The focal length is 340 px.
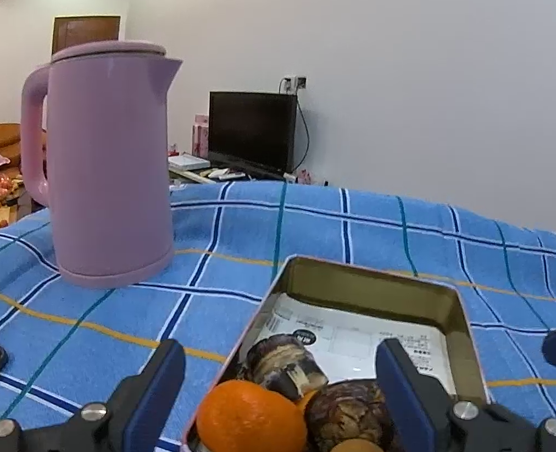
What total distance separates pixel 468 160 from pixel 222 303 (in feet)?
4.392

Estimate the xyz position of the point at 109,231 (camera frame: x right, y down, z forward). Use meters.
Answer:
(-0.156, 0.003, 0.283)

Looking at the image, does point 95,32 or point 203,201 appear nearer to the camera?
point 203,201

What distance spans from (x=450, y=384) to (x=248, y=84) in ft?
7.212

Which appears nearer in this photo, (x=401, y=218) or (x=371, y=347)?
(x=371, y=347)

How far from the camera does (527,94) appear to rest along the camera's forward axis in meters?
0.991

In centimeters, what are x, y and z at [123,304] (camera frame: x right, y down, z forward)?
(-13.7, 6.7, 26.9)

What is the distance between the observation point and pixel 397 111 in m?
1.440

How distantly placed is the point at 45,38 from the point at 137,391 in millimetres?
4461

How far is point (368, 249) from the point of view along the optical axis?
1.233 feet

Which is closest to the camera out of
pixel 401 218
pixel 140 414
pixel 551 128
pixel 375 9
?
pixel 140 414

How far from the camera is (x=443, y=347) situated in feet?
0.803

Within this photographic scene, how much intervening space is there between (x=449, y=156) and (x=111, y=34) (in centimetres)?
407.6

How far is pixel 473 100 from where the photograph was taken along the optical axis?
1.172m

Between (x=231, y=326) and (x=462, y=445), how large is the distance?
0.717ft

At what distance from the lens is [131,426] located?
64mm

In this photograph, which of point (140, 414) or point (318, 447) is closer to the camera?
point (140, 414)

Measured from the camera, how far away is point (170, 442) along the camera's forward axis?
6.00 inches

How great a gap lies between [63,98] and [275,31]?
1.953 meters

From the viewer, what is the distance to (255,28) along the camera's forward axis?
1.951 meters

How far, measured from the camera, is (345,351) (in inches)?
9.49

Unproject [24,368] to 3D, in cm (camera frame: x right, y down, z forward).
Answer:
(-18.5, 9.7, 17.6)

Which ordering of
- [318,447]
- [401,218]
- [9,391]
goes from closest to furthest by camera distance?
[318,447]
[9,391]
[401,218]
